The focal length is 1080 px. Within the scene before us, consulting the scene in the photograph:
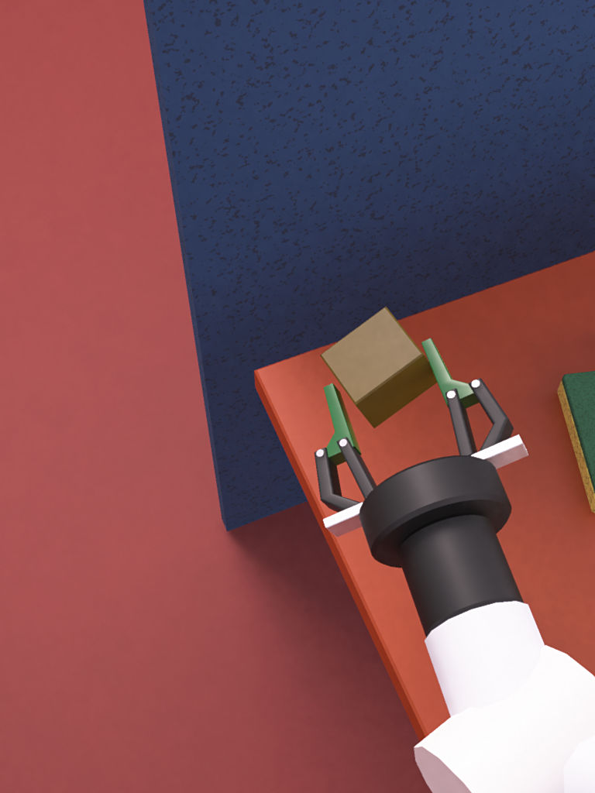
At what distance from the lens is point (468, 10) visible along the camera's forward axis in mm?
831

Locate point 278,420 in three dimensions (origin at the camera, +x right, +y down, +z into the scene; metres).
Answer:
(-0.015, 0.019, 0.851)

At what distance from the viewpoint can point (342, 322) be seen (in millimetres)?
1133

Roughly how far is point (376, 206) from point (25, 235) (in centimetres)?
88.4

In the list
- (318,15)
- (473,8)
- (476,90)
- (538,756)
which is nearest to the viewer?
(538,756)

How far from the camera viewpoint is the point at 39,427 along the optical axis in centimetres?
153.6

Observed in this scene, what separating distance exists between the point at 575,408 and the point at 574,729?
369 mm

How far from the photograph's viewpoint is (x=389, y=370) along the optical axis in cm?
62.6

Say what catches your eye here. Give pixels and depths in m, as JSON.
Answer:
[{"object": "block", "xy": [380, 367], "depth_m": 0.629}]

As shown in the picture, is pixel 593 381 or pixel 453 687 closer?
pixel 453 687

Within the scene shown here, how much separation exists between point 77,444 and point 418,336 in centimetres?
76.2

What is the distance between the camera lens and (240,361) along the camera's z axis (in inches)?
43.91

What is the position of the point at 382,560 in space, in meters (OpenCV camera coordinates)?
(0.047, 0.091, 0.598)

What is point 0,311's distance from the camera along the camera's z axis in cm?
163.8

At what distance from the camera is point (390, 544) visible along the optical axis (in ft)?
1.909

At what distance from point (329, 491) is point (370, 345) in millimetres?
90

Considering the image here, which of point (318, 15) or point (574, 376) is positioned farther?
point (574, 376)

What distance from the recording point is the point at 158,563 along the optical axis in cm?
143.1
